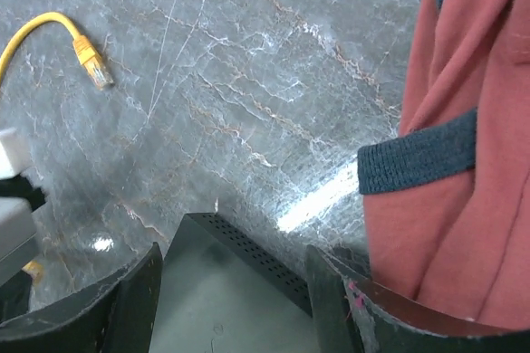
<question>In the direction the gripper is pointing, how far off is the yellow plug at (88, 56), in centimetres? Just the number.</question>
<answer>15.6</answer>
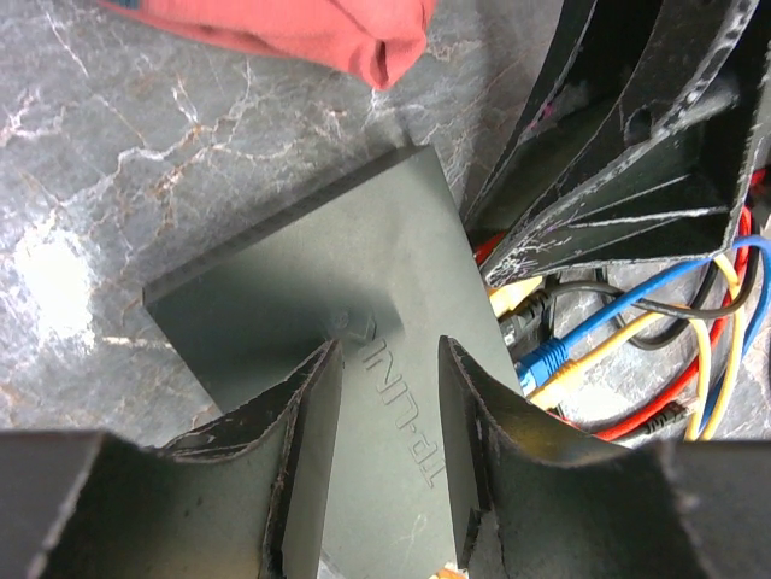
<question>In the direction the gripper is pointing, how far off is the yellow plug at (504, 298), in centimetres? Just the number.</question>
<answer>4.0</answer>
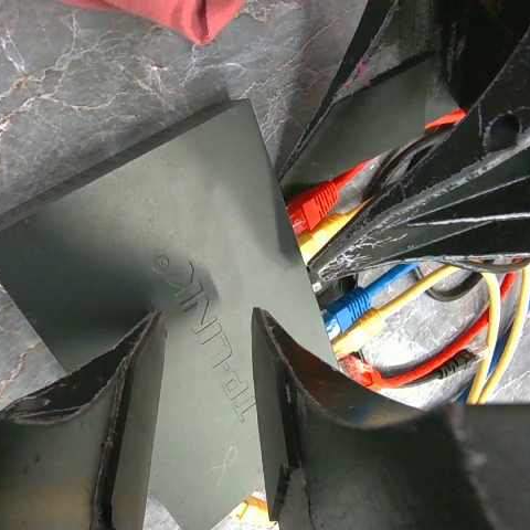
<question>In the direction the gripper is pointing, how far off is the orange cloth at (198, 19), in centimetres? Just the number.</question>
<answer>6.6</answer>
